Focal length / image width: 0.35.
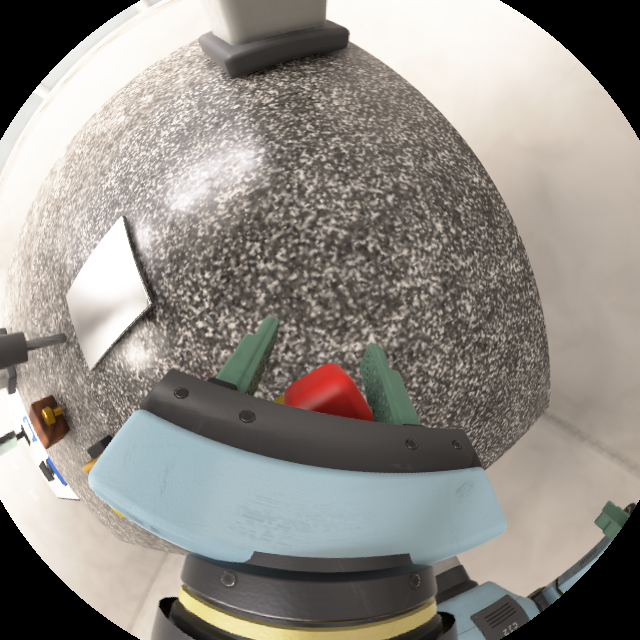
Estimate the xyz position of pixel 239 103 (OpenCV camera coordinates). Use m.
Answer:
(-0.123, -0.331, 0.205)

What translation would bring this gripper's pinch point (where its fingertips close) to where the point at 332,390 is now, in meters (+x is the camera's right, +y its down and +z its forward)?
(0.004, 0.012, -0.066)

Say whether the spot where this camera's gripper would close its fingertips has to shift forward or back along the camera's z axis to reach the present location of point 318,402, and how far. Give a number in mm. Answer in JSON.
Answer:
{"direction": "back", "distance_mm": 68}

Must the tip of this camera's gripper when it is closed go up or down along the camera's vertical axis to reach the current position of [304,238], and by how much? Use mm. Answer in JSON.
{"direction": "up", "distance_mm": 106}

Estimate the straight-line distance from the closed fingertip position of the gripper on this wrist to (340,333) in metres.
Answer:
0.095

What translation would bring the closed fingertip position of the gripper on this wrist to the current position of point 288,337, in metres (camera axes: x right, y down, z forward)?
(-0.036, 0.003, 0.091)

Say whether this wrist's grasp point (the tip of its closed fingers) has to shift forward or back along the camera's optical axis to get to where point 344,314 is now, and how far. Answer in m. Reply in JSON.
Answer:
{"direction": "forward", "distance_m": 0.090}

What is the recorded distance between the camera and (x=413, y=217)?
232 millimetres

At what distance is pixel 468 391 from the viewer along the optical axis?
0.258 meters

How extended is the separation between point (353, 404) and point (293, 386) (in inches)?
1.25

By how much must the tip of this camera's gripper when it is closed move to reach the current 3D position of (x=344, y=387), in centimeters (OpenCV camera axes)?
(0.9, 1.1, -6.6)

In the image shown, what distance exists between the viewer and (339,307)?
0.790ft

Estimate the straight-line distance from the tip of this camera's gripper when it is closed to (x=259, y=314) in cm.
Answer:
11.3

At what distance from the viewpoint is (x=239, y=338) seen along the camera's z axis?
0.241 m

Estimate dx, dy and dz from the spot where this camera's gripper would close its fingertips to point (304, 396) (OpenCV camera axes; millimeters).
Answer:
(-8, 15, -65)

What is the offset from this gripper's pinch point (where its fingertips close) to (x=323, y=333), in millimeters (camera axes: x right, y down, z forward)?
(3, -1, 92)

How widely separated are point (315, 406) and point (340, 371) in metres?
0.020

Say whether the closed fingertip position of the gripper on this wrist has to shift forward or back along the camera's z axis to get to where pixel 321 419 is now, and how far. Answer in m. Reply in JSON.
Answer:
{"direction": "back", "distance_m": 0.091}

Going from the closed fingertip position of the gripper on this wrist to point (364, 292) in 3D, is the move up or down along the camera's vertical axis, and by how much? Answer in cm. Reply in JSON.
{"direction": "up", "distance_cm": 4.7}

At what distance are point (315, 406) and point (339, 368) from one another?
24 millimetres
